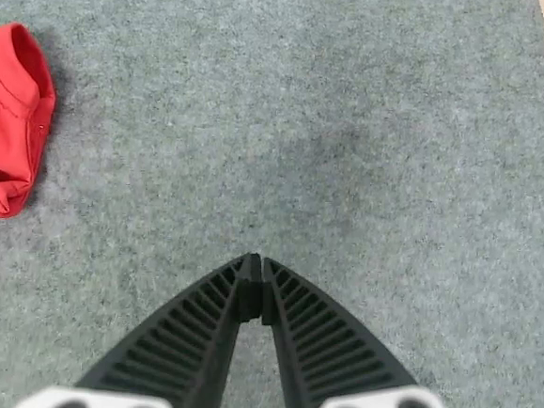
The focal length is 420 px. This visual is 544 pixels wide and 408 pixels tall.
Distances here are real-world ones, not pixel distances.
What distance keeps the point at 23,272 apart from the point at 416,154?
0.966 ft

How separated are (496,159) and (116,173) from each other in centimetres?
30.3

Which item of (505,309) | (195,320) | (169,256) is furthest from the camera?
(505,309)

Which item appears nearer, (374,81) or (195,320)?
(195,320)

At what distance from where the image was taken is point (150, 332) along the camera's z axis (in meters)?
0.10

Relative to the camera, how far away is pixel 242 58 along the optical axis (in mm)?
326

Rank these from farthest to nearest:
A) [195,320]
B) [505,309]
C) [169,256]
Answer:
[505,309] → [169,256] → [195,320]

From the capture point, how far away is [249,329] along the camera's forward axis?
0.30 m

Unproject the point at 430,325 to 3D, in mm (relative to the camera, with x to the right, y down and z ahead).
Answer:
(121, 93, 321)

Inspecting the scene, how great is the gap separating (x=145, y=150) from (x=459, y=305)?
0.866 ft

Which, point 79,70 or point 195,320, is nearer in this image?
point 195,320

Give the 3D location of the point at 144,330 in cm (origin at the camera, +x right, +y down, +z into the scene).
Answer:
(-2.8, 2.8, 9.5)

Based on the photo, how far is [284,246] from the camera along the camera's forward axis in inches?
12.18

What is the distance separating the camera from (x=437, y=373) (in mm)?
315

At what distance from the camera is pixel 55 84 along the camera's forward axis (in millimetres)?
298

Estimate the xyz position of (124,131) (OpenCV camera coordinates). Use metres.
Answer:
(-0.102, -0.051, 0.299)

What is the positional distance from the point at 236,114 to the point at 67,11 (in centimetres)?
13.8

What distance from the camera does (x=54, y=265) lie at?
0.927 ft

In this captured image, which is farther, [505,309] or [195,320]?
[505,309]

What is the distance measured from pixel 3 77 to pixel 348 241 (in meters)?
0.25

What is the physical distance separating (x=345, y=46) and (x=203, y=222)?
0.602 feet

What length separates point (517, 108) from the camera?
14.29 inches

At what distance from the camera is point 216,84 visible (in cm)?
31.8
